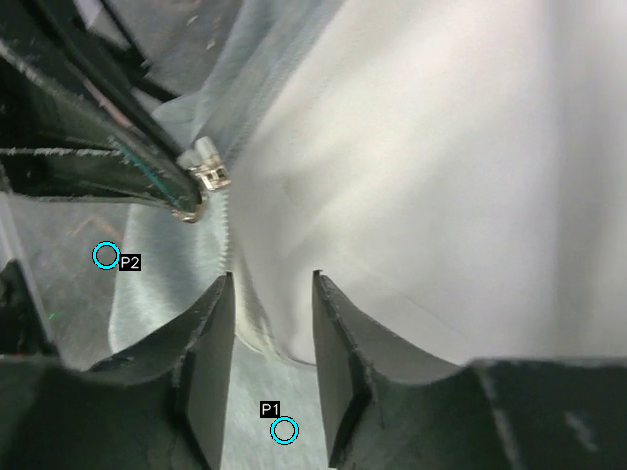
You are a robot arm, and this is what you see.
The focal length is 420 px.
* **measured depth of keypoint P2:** 44.0 cm
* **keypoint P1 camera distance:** 29.3 cm
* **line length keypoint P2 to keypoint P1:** 27.6 cm
